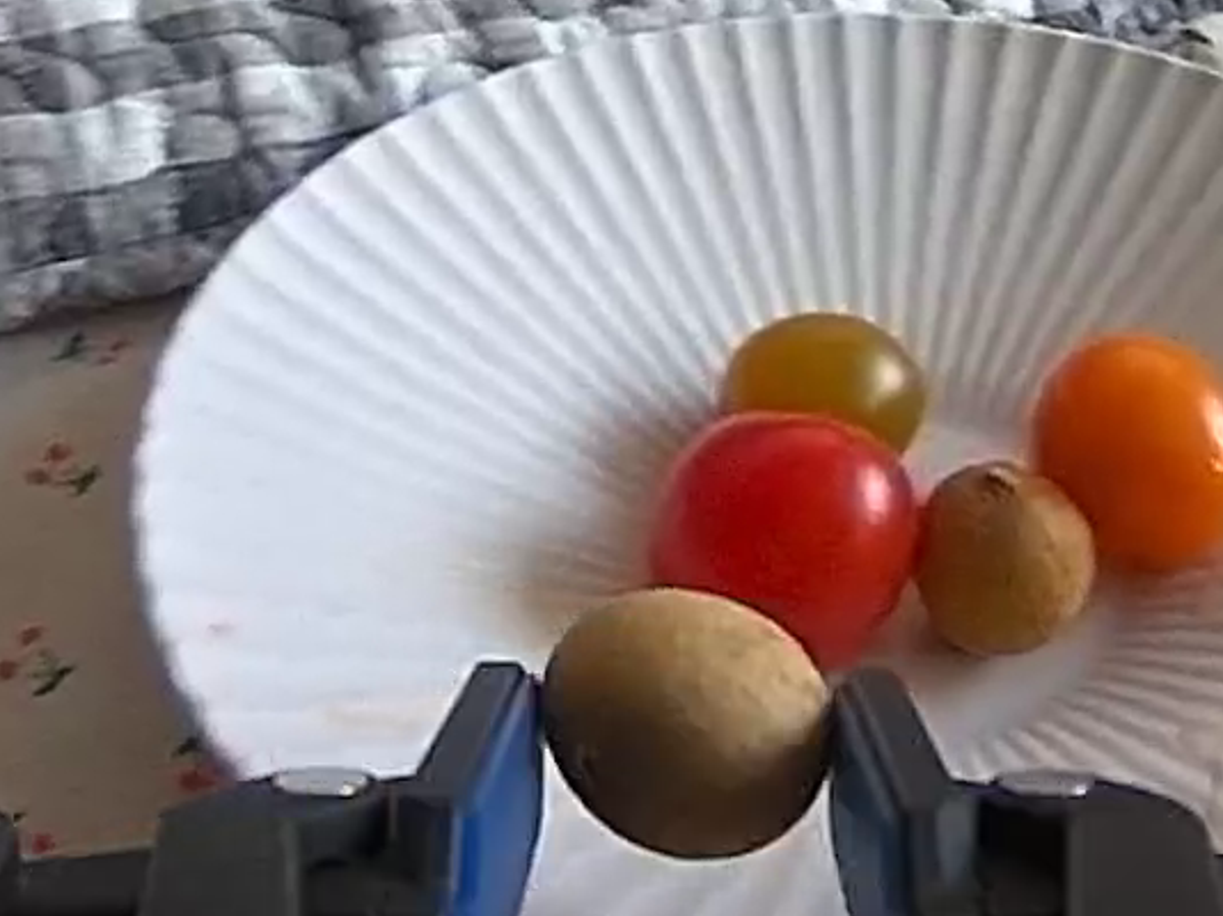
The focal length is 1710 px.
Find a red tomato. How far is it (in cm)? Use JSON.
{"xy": [793, 518], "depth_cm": 22.9}
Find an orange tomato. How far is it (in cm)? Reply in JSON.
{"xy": [1137, 424], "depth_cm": 24.2}
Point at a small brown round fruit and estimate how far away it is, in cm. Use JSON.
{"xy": [1008, 548], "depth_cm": 23.1}
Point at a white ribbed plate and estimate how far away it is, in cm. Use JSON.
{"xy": [424, 413], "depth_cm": 25.9}
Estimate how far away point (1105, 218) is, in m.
0.297
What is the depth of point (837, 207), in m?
0.304
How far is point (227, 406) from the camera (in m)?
0.240
